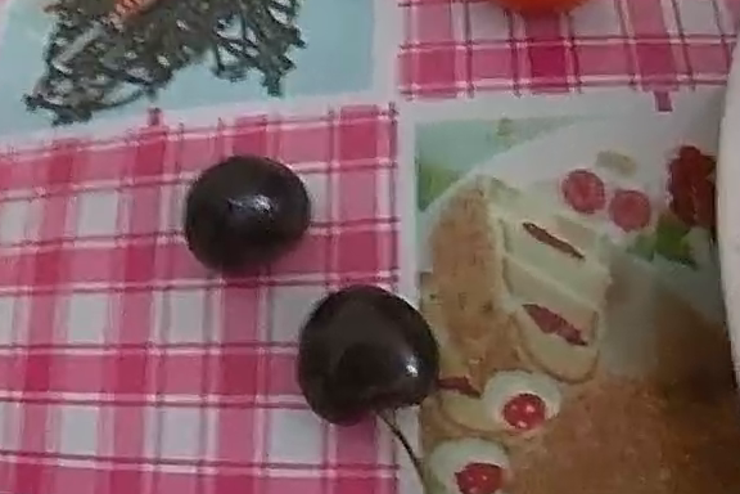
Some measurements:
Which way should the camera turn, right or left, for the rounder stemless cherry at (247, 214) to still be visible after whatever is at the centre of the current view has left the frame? left
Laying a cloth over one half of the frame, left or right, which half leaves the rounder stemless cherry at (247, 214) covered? left
